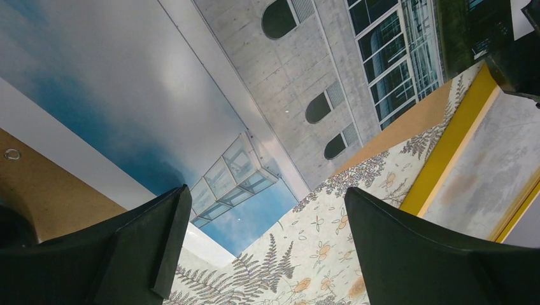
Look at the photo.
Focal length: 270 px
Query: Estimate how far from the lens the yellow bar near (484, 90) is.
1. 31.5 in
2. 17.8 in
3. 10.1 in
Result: 3.
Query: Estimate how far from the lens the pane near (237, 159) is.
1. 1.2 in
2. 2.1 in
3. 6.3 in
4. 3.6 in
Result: 3.
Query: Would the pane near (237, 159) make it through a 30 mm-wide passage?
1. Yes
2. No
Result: 1.
